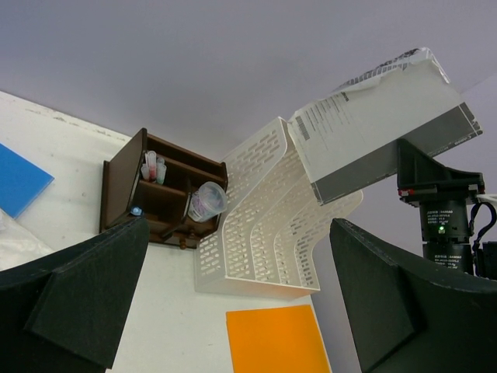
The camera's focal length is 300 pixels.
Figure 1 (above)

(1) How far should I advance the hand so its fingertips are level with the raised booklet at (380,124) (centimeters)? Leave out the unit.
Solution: 29.8
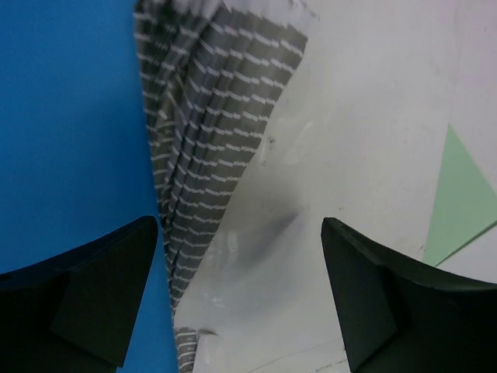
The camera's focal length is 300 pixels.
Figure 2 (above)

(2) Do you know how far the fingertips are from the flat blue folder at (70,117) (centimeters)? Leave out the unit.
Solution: 9.6
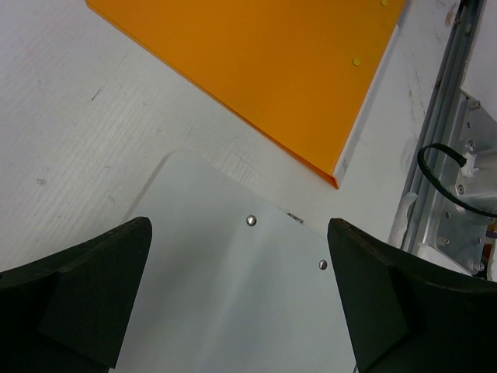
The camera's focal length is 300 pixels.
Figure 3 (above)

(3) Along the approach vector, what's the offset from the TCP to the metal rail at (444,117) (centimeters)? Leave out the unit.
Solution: 20.7
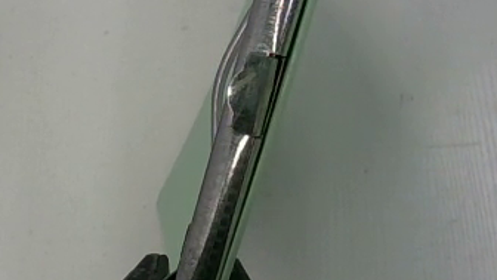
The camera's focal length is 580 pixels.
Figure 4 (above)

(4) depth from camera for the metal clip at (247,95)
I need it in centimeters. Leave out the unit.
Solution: 9.6
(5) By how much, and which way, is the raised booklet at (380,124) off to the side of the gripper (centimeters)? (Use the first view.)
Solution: right 21.0
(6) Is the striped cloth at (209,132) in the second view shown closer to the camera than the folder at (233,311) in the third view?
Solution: yes
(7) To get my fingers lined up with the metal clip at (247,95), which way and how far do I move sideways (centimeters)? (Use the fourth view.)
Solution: right 1.1
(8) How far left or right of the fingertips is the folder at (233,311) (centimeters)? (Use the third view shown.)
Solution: left 0.6
